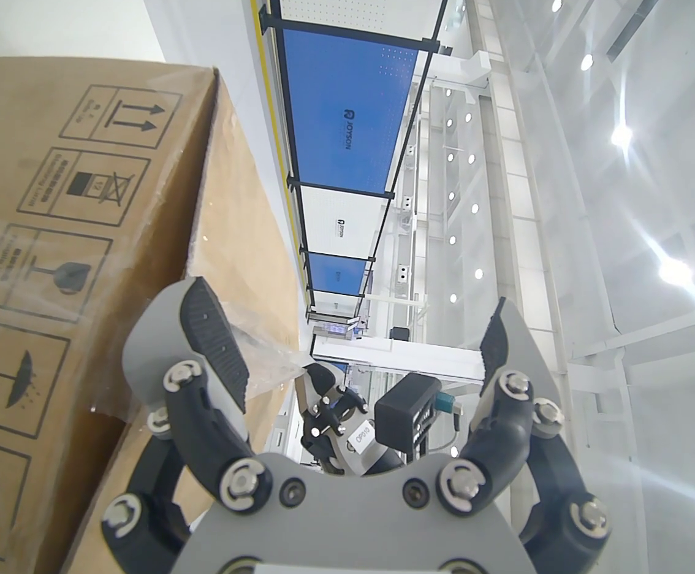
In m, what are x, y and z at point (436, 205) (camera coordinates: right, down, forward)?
(2.793, -2.560, 9.081)

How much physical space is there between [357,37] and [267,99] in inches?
30.28

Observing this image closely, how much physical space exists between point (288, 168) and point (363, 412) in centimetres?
312.1

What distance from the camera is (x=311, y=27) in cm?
188.3

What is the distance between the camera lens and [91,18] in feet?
0.720

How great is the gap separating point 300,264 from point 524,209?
631.9 cm

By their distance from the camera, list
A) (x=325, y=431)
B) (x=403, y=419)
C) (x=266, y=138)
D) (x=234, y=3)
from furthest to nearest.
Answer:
(x=266, y=138) > (x=234, y=3) > (x=325, y=431) > (x=403, y=419)

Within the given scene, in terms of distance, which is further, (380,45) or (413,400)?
(380,45)

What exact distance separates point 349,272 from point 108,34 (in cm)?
462.3

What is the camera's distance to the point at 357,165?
2.901 m

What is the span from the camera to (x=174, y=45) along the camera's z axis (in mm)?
1111

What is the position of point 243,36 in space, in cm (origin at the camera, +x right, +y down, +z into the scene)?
(-61.2, -146.2, 164.9)

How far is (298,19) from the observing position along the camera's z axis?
1847 mm

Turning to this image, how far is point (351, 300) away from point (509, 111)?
753.7 cm

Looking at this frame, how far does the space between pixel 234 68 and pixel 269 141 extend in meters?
0.807

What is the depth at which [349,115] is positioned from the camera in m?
2.439

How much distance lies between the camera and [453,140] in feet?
31.065

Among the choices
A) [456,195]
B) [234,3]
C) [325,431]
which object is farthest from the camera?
[456,195]

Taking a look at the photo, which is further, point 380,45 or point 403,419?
point 380,45

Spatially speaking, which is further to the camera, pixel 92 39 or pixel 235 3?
pixel 235 3

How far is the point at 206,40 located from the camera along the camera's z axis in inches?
51.89

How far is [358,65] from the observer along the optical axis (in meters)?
2.072

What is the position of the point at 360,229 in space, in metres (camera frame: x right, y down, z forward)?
(0.169, -0.744, 3.809)
